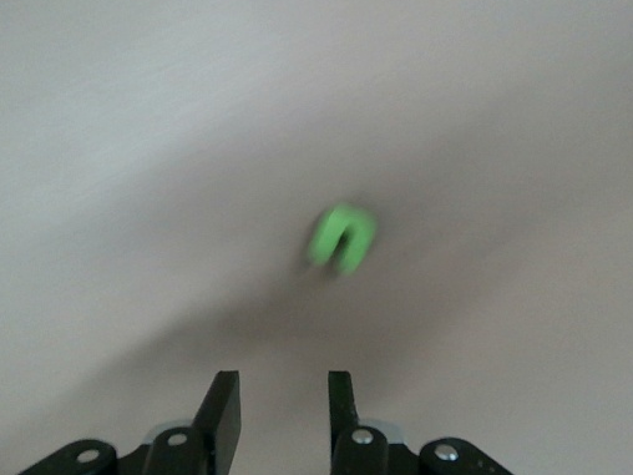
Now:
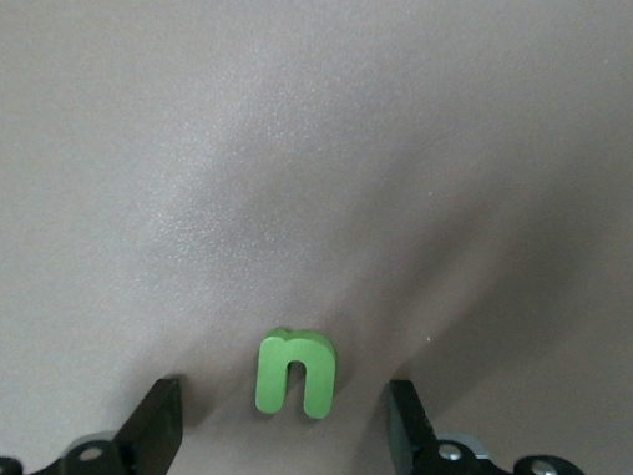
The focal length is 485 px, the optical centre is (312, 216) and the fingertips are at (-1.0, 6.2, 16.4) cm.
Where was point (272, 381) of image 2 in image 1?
[327, 240]
